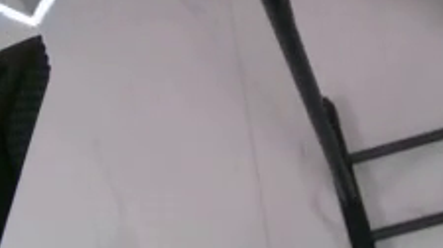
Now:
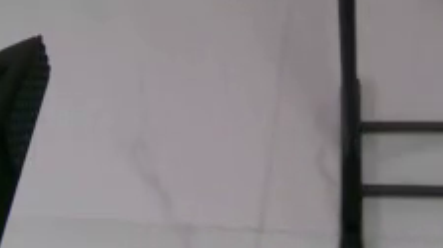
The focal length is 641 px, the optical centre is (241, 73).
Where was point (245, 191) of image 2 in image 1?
out of view
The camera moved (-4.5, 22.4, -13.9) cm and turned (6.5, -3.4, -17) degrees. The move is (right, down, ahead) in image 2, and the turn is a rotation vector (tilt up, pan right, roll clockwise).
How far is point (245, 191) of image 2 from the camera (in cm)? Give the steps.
In image 1: out of view, so can't triangulate
Depth by eye ≈ 115.6 cm
